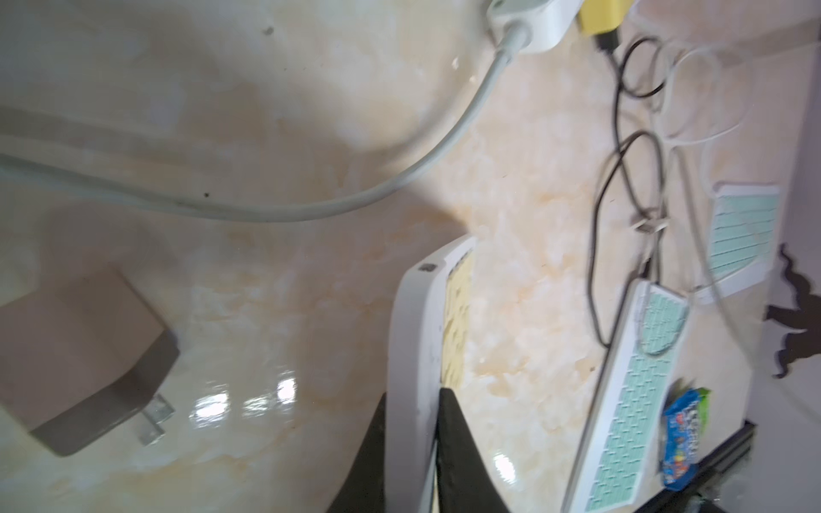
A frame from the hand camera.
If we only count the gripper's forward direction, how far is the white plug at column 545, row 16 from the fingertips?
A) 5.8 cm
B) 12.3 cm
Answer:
B
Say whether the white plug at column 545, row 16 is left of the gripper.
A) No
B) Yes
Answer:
A
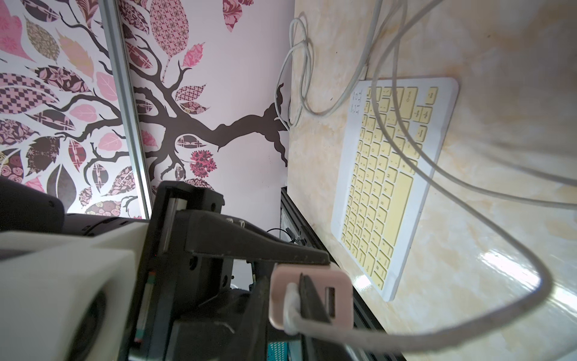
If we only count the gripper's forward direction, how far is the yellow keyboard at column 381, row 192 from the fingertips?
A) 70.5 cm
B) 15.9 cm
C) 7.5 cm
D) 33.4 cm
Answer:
B
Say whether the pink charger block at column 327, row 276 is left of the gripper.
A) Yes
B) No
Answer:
B
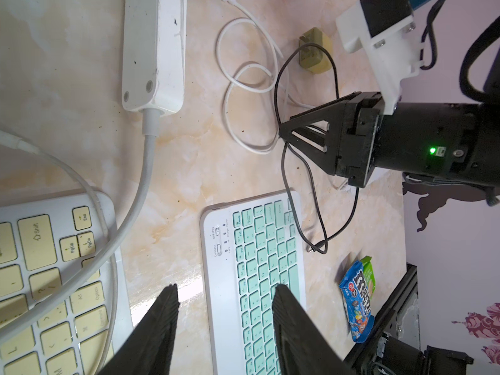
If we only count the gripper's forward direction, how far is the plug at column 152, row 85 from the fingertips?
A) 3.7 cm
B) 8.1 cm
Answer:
B
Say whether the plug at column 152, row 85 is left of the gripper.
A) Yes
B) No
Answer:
A
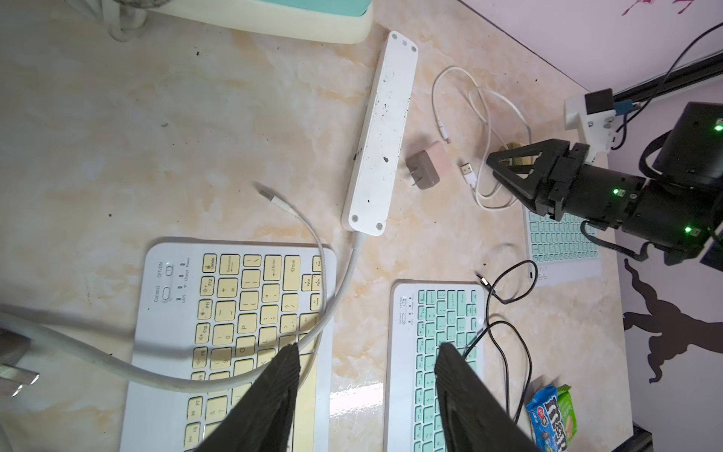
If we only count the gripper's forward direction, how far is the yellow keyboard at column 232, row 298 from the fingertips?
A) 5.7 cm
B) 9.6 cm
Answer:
B
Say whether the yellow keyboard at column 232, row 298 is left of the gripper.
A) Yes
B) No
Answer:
A
